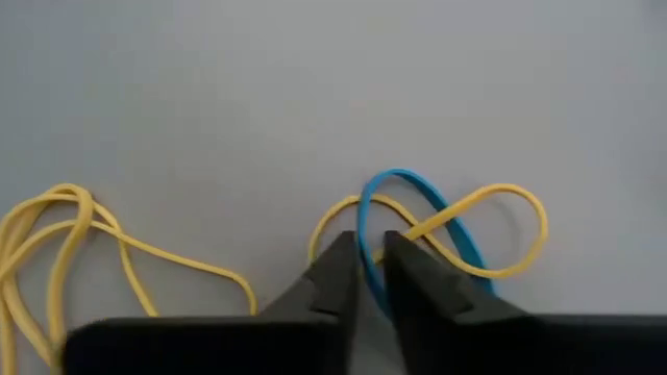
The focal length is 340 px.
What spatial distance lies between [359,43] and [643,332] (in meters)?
0.12

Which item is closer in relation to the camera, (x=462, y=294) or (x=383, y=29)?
(x=462, y=294)

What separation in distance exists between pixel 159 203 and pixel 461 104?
11.0cm

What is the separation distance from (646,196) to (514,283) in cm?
5.6

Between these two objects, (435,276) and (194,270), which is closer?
(435,276)

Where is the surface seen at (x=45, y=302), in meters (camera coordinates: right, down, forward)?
(-0.095, 0.037, 0.109)

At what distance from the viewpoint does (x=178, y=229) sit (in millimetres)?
112

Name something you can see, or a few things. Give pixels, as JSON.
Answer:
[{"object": "blue rubber band", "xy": [404, 188]}, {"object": "yellow rubber band", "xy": [490, 213]}]

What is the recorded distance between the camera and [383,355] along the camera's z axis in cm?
10.6

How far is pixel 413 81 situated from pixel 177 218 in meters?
0.10

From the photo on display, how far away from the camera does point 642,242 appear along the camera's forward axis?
0.11 meters

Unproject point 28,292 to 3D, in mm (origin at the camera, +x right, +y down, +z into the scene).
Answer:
(-100, 34, 109)

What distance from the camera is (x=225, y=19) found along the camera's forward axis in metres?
0.13

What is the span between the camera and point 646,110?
0.396 feet

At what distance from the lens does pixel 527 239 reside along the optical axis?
0.11 metres

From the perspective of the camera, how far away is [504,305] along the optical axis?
0.211 feet

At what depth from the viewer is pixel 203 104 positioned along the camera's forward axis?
4.74 inches
